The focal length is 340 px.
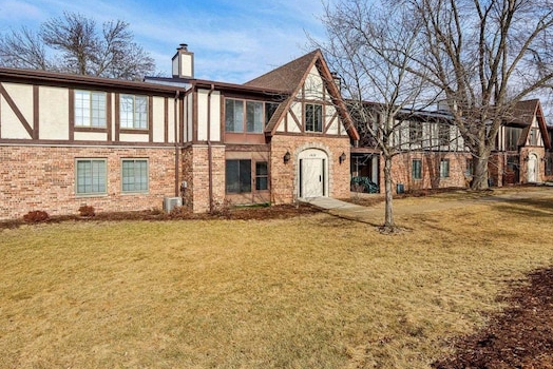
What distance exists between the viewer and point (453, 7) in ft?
77.6

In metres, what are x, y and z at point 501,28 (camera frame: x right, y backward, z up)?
(14.89, -23.19, 10.33)

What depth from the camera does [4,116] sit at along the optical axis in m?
12.3

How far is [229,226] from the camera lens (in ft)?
40.4

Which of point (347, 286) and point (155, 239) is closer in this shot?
point (347, 286)

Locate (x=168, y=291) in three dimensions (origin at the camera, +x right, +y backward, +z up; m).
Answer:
(-1.99, -6.24, -1.96)

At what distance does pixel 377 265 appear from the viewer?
25.4 feet

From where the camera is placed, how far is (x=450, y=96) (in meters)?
11.8

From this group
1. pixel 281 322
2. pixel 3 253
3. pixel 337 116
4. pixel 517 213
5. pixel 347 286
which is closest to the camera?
pixel 281 322

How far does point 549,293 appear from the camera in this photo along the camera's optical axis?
5746 millimetres

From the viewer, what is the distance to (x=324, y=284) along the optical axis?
654 cm

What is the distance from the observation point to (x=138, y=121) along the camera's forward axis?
14.9 metres

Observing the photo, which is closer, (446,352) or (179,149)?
(446,352)

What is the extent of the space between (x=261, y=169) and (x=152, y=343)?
12.6 meters

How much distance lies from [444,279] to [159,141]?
41.9 feet

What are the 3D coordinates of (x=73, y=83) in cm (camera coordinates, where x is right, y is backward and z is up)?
(-824, -1343, 408)

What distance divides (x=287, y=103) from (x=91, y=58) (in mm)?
20170

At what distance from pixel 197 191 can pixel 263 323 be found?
33.5 ft

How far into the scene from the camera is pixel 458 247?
30.6 ft

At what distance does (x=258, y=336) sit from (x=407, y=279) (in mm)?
3516

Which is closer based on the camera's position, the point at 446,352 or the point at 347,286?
the point at 446,352

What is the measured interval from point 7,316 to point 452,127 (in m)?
12.2

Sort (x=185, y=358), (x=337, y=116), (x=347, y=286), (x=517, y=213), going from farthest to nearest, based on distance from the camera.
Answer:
(x=337, y=116)
(x=517, y=213)
(x=347, y=286)
(x=185, y=358)
